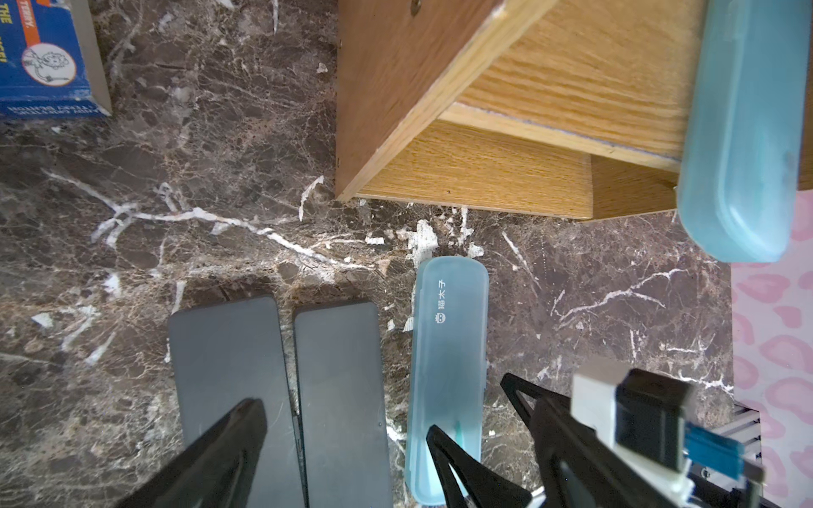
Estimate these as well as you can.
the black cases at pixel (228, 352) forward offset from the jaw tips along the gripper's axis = 8.5 cm
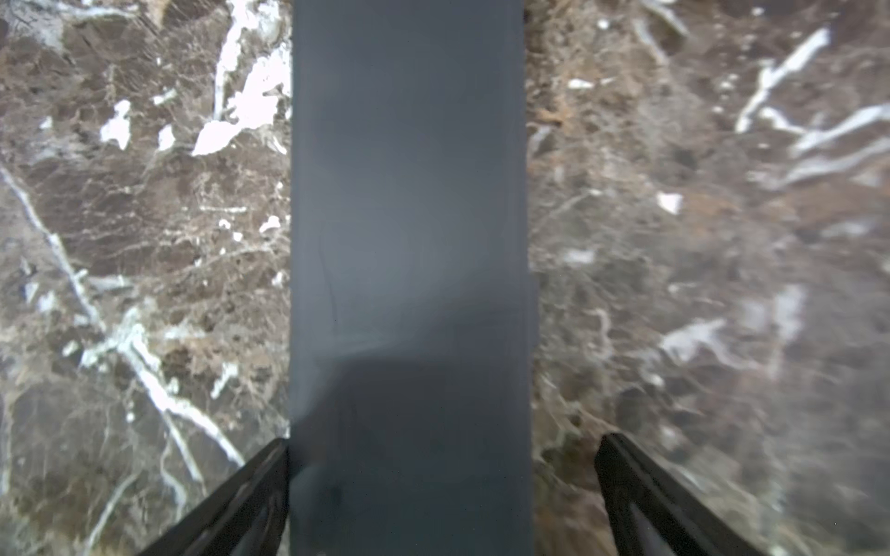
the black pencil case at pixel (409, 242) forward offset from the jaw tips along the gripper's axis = 3.8 cm
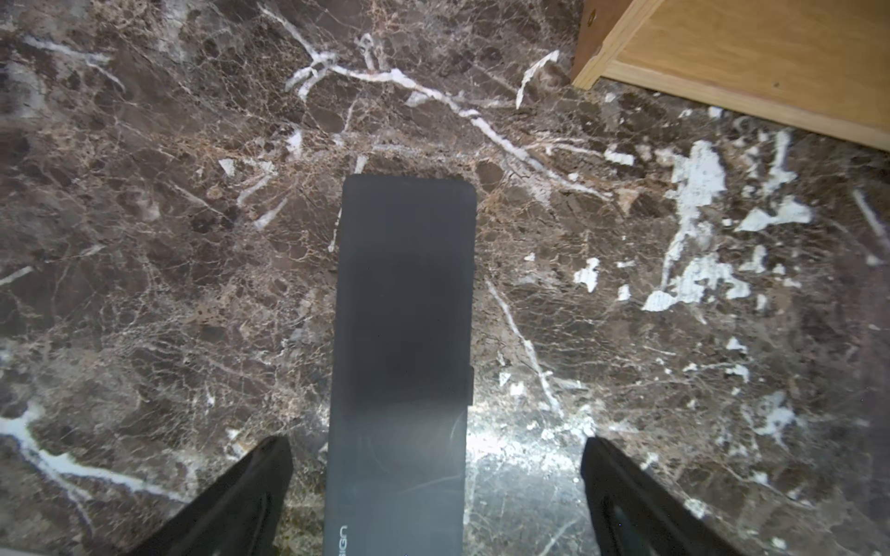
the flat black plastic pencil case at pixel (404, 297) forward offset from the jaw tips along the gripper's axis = 7.0 cm
